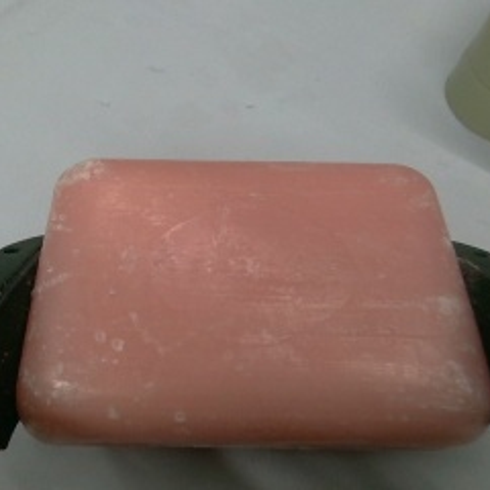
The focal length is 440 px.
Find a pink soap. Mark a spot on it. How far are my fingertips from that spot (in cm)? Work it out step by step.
Where the fingertips would meet: pixel (236, 278), depth ≈ 11.2 cm
Pink soap: pixel (252, 315), depth ≈ 6.9 cm
Ahead = object depth - fingertip depth = 6.9 - 11.2 = -4.3 cm
Right of the fingertips ≈ -0.1 cm
Down from the fingertips ≈ 0.3 cm
Total distance = √(ahead² + right² + down²) = √((-4.3)² + (-0.1)² + 0.3²) = 4.3 cm
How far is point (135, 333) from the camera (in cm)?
6.8
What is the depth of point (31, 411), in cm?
6.5
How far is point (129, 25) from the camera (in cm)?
16.6
